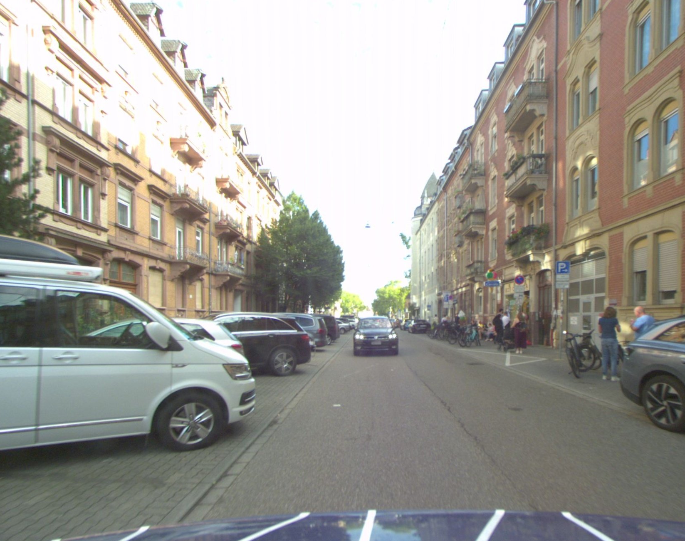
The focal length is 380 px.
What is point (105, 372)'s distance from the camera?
158 inches

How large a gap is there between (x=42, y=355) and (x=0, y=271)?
1012 mm

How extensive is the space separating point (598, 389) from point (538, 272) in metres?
11.3

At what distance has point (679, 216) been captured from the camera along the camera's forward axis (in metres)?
9.60

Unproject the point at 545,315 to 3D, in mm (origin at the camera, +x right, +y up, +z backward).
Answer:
(9826, -2195, -17399)

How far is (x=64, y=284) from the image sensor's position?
13.4 feet

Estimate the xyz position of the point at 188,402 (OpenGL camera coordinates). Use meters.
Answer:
(-1.71, -1.49, -4.24)

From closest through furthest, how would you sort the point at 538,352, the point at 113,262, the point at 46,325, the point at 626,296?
the point at 46,325
the point at 626,296
the point at 538,352
the point at 113,262

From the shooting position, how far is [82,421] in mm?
3815

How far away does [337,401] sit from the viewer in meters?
7.32

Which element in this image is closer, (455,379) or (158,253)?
(455,379)

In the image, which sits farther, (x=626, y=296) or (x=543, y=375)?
(x=626, y=296)

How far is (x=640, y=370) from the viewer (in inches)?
181

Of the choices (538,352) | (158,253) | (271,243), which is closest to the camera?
(538,352)

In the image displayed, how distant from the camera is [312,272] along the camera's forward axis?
33839 millimetres

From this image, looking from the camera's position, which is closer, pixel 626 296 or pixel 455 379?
pixel 455 379

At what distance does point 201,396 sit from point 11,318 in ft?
6.10

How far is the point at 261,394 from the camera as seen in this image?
26.2 feet

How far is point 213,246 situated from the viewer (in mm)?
29663

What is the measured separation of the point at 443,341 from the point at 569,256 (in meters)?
10.5

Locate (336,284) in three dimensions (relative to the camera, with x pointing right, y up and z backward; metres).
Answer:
(-0.41, -1.53, -38.72)

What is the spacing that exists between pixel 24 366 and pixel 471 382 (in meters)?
8.31

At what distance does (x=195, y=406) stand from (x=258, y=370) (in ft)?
16.6
